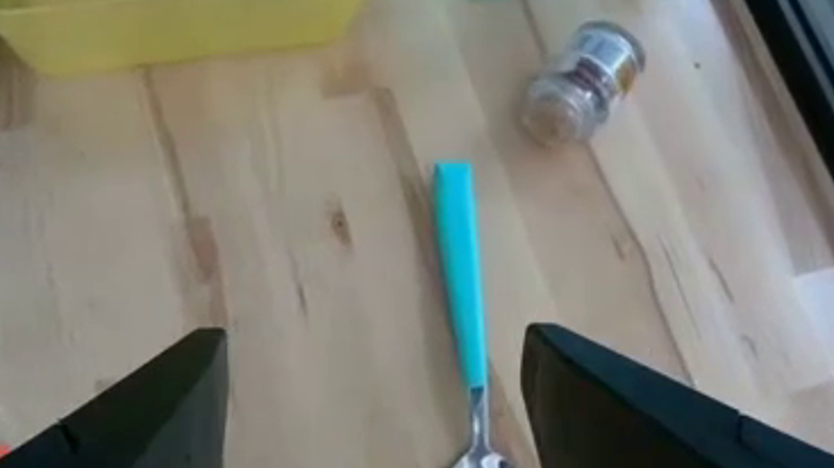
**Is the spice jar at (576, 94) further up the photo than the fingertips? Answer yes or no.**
yes

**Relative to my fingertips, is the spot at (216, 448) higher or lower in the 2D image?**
lower

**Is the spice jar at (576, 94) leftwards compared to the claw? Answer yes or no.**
no

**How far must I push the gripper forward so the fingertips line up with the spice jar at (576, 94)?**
10.5 in

